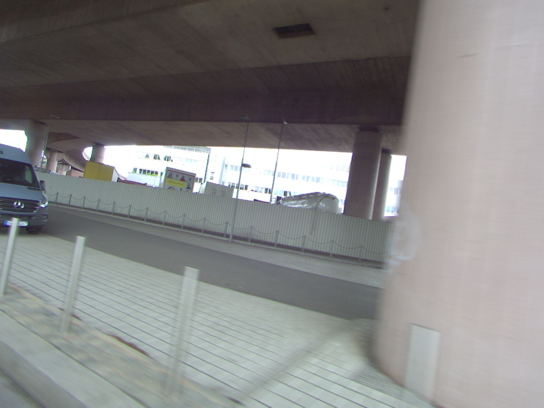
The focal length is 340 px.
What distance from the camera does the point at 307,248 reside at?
22.1 metres

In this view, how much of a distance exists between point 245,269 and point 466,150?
286 inches

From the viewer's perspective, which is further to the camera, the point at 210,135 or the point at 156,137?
the point at 156,137

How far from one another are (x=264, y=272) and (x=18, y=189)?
723 cm

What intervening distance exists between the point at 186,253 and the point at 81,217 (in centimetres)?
1171

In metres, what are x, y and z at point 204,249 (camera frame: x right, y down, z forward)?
(-2.59, 1.69, 12.77)

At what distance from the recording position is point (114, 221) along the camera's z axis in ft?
64.0

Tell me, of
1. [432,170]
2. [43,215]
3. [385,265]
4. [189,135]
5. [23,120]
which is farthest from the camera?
[23,120]

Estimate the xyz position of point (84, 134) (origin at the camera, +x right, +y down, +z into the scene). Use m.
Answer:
(-26.55, -9.44, 47.24)

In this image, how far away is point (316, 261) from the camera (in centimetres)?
1518

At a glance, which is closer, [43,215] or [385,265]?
[43,215]

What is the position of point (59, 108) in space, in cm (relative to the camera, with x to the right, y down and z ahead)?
(-2664, -1150, 4181)

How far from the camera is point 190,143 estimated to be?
40.0 m

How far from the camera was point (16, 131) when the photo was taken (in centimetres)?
5667

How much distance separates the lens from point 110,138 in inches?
1819

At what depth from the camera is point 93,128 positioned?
42143 millimetres

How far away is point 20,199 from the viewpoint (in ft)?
29.6

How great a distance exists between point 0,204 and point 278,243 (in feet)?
52.3

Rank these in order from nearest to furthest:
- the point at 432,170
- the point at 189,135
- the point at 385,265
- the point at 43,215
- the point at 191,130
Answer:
the point at 432,170 < the point at 43,215 < the point at 385,265 < the point at 191,130 < the point at 189,135

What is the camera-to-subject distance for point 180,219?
25.3 metres

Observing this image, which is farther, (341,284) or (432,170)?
(341,284)

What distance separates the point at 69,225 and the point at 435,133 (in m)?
14.8

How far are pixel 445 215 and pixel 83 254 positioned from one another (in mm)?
7906
